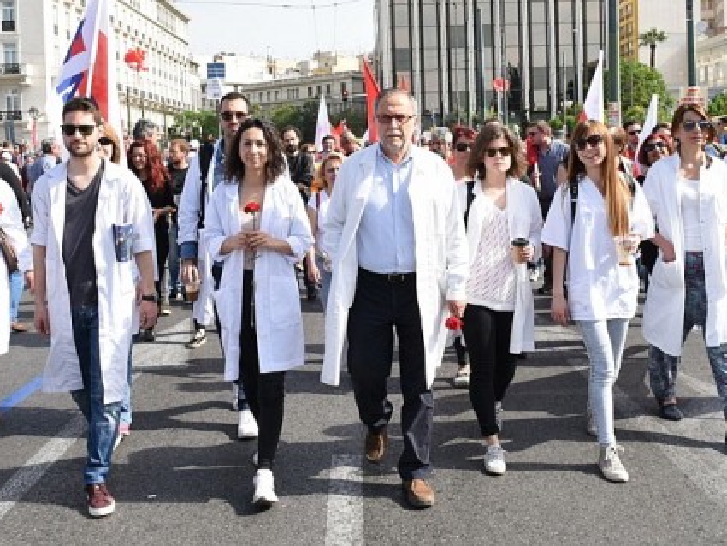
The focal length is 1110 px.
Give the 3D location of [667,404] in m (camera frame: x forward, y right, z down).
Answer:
(6.52, 1.80, 0.78)

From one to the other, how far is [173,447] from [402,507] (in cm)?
167

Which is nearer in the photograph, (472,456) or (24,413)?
(472,456)

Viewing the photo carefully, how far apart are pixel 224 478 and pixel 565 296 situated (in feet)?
6.49

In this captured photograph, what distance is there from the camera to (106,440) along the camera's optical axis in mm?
5031

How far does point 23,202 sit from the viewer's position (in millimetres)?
9422

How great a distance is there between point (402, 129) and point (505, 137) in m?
0.91

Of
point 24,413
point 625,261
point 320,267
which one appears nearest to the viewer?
point 625,261

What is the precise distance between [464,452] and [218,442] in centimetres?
139

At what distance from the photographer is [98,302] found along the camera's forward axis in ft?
16.4

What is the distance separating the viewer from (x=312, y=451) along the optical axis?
234 inches

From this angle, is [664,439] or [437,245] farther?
[664,439]

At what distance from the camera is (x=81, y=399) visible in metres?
5.29

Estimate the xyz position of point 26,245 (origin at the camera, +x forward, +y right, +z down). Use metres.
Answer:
(7.10, -2.15, -0.18)

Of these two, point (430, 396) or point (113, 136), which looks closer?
point (430, 396)

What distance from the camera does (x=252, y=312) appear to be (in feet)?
17.3

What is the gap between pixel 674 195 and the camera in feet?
20.0

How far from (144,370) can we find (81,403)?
3.18 m

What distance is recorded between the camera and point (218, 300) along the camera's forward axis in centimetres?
534

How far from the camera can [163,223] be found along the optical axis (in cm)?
1111

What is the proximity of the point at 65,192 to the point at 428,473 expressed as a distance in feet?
6.85

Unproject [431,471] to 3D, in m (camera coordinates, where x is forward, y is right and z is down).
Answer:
(5.30, 0.33, 0.95)

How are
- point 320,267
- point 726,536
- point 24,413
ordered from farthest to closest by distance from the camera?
point 320,267 → point 24,413 → point 726,536
